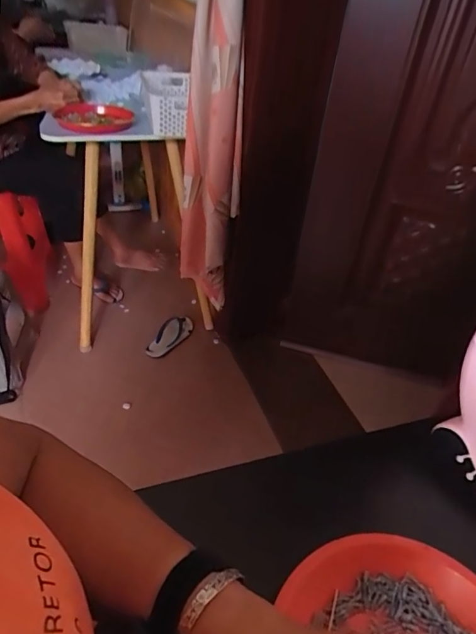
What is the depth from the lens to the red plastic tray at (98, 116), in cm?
123.4
